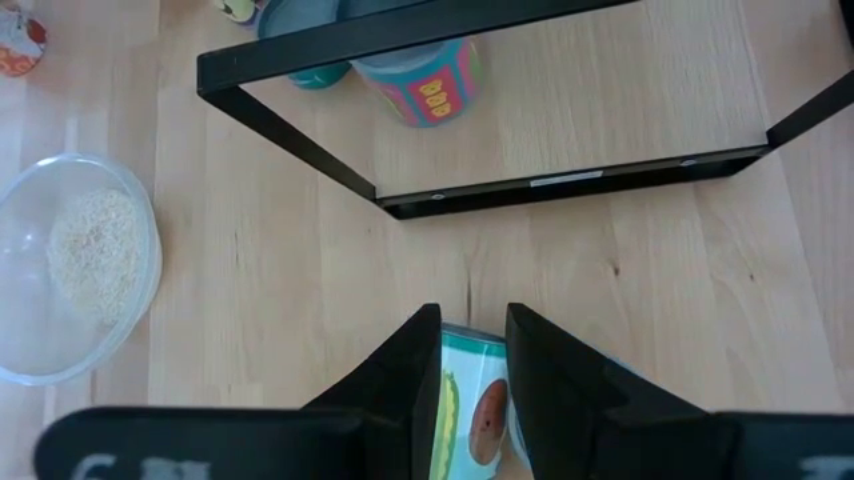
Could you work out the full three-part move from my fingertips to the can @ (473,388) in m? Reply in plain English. 0.01 m to the right, 0.08 m down and 0.07 m forward in the hand's frame.
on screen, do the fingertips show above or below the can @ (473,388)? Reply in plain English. In the image, the fingertips are above the can @ (473,388).
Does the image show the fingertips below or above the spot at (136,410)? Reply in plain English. In the image, the fingertips are above the spot at (136,410).
